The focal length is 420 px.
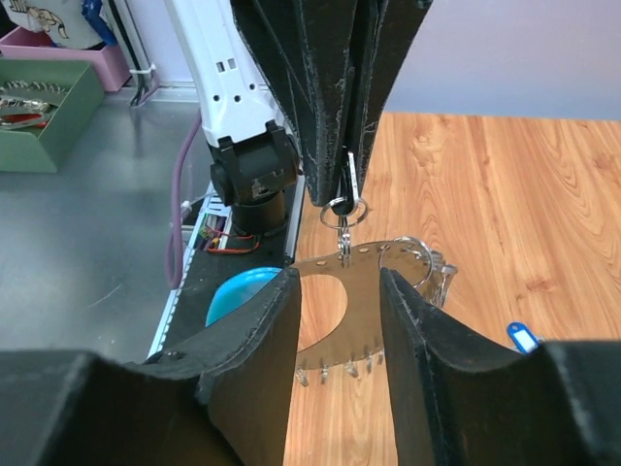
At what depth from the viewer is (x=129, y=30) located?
66.1 centimetres

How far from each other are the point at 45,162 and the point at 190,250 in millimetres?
263

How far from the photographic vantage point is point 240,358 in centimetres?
7.4

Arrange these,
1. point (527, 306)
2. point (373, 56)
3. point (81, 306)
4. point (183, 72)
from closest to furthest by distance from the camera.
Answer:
point (373, 56) < point (527, 306) < point (81, 306) < point (183, 72)

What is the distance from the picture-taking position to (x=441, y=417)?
6.0 cm

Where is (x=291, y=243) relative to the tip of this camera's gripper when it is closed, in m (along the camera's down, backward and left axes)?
(-0.005, -0.360, 0.028)

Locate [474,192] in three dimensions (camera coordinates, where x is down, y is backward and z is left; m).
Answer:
(-0.055, -0.550, -0.225)

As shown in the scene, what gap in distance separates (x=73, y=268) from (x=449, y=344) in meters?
0.53

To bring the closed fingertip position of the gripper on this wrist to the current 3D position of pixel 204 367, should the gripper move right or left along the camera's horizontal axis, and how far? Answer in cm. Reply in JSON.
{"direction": "left", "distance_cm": 2.3}

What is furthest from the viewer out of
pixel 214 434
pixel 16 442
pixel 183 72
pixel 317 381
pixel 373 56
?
pixel 183 72

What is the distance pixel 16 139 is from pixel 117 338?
0.32 metres

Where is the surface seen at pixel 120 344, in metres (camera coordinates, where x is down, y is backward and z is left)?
(0.114, -0.442, 0.193)

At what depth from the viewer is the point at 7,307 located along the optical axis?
1.572 ft

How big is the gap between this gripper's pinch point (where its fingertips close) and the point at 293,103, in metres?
0.07

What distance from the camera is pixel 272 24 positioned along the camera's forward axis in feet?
0.43

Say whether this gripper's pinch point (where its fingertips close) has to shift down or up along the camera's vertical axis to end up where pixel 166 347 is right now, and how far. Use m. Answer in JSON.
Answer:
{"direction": "down", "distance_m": 0.098}

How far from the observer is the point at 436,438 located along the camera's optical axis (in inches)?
2.45

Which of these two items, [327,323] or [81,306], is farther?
[81,306]

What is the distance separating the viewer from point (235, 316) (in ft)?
0.33

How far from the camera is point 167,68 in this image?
0.72 meters

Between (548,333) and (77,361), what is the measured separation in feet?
1.57

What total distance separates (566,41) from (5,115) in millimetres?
861

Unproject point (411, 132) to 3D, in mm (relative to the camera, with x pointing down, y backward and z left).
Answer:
(-156, -635, -158)

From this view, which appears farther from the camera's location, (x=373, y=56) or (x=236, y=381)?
(x=373, y=56)

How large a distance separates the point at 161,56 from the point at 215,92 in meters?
0.40

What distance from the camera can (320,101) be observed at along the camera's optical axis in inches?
4.81
